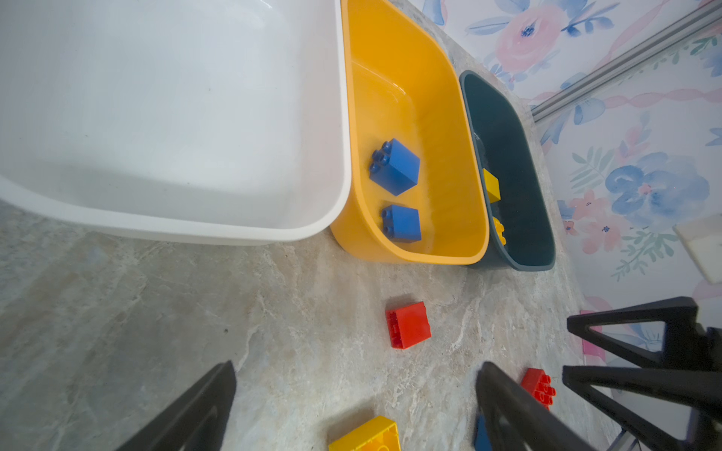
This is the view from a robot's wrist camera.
Input: Suppose you tipped the photo onto its side so its top edge faced right. Which of the blue lego at pixel (x=395, y=166) or the square yellow lego at pixel (x=374, y=436) would sit nearer the right edge?
Output: the blue lego
Input: Suppose the white tub at pixel (x=174, y=108) gets nudged to the right in the picture; would it end up more centred?
Output: yes
Input: If this photo were flipped upside down, would the square yellow lego at pixel (x=374, y=436) appear above the blue lego at pixel (x=395, y=166)?
Output: yes
